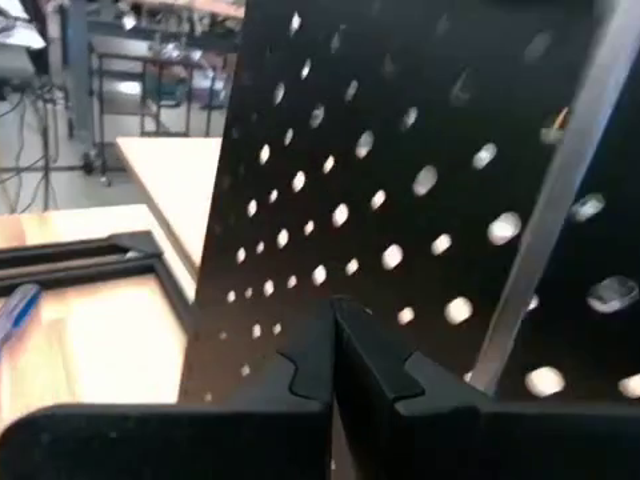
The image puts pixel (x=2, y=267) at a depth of 19 in.
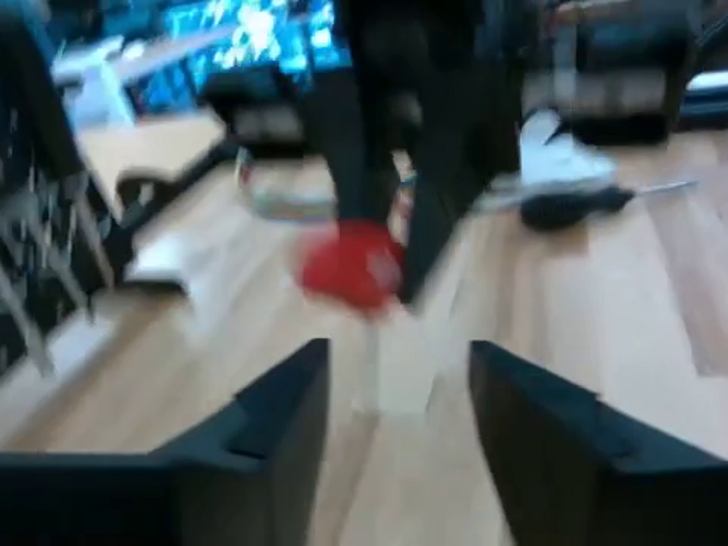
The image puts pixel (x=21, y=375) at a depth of 14 in.
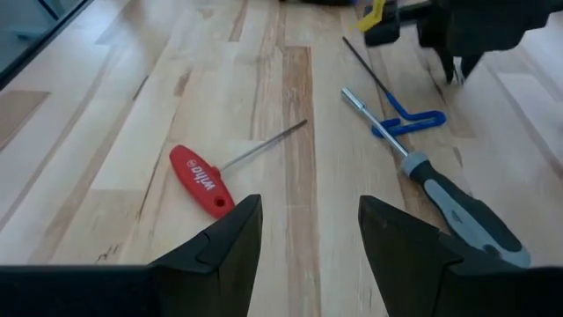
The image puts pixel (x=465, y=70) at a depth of 12 in.
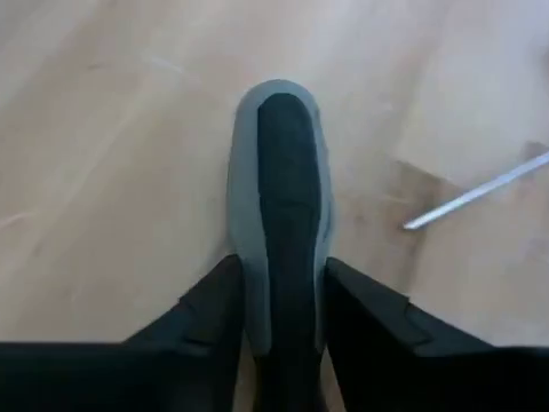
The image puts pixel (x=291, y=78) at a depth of 5 in.
